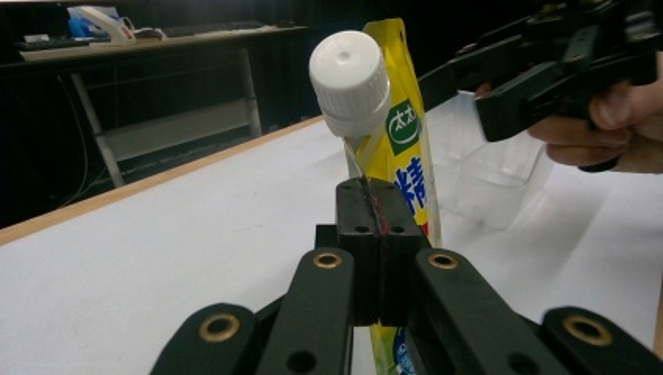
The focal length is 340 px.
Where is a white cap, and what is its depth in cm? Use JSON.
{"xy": [346, 64], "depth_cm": 10.6}
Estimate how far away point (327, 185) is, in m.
0.432
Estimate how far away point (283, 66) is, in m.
1.886
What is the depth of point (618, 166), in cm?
24.9
